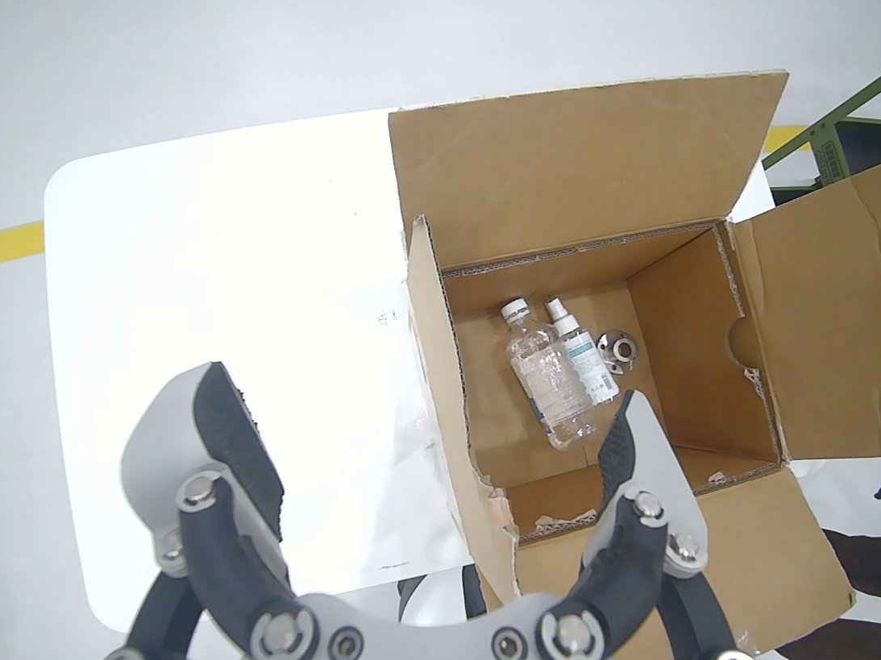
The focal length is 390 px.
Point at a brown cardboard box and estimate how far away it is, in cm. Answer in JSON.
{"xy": [787, 334], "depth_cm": 32.5}
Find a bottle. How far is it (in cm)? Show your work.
Position in the image: (558, 396)
Edge pixels: (510, 302), (579, 438)
Apparent size = √((579 - 510)² + (438 - 302)²) = 153 px
Actual size ≈ 17.9 cm
Depth = focal length × actual size / apparent size = 390 × 17.9 / 153 = 45.6 cm
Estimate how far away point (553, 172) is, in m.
0.282
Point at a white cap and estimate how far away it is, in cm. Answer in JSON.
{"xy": [519, 305], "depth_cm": 44.7}
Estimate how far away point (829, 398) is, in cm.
30.5
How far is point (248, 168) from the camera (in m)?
0.484
